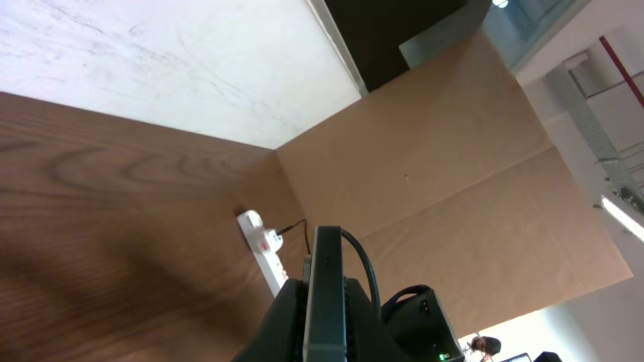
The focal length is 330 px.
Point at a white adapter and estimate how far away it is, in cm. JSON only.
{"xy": [265, 241], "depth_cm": 69.8}
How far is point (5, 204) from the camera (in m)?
0.33
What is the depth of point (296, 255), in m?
0.92
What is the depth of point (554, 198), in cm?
90.5
